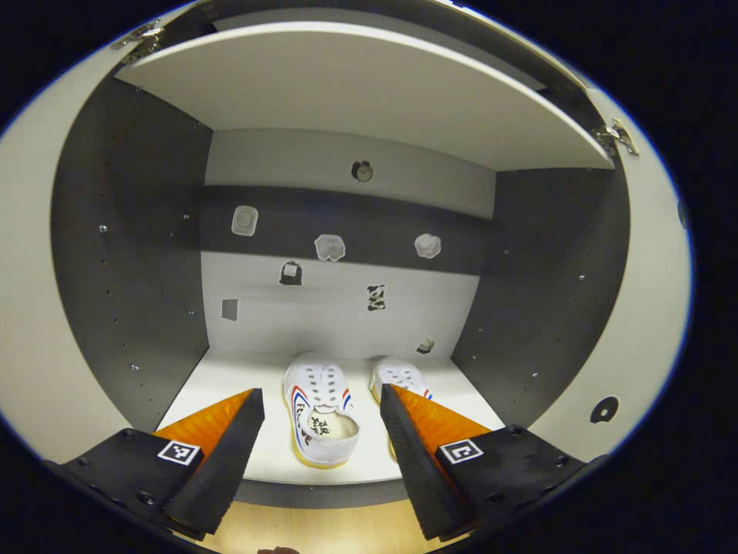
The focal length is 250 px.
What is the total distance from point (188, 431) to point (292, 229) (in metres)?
0.339

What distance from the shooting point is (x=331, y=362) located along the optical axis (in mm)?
380

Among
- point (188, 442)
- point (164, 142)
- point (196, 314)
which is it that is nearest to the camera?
point (188, 442)

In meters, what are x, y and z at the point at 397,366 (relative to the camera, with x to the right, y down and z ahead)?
(0.053, 0.167, 0.384)

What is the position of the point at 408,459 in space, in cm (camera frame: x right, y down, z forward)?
(2.2, 8.7, 7.7)

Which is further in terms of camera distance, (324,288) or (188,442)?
(324,288)

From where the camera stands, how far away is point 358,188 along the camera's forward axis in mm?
363

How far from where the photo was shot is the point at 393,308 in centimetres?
43.6

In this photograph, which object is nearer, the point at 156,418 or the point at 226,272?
the point at 156,418

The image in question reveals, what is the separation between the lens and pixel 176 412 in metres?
0.211

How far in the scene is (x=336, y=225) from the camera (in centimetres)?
37.3

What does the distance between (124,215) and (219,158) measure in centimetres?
21.9

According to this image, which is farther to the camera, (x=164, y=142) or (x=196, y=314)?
(x=196, y=314)

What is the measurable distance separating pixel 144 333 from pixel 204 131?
0.348 metres

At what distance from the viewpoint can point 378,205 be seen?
1.235ft

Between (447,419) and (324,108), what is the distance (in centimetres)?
36.1

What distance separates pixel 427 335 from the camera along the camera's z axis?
46.9 centimetres

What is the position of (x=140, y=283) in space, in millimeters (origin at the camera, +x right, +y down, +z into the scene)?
(-243, 7, 179)

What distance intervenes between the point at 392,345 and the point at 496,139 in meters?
0.435

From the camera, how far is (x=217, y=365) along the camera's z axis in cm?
34.2

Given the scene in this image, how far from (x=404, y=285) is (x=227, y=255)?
0.306 m

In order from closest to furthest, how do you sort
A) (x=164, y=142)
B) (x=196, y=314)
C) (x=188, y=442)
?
(x=188, y=442), (x=164, y=142), (x=196, y=314)

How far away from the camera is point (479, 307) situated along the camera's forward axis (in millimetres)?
444
